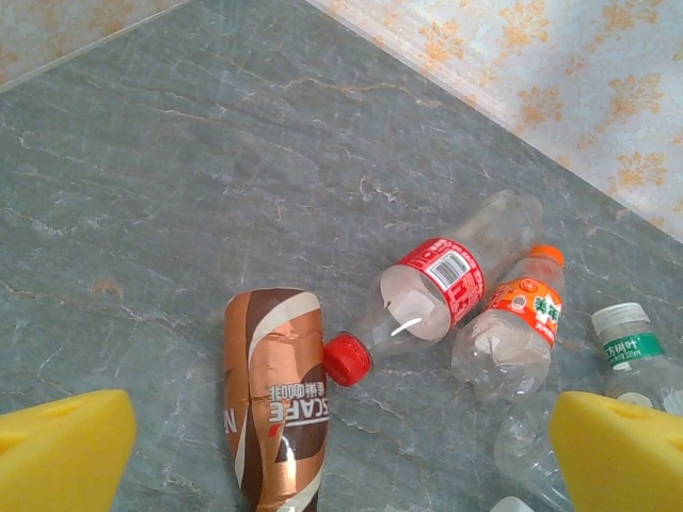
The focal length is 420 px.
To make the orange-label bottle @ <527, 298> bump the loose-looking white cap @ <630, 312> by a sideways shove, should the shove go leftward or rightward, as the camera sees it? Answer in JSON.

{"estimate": "rightward"}

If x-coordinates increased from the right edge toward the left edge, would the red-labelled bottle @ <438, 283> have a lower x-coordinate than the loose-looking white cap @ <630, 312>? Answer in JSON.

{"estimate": "no"}

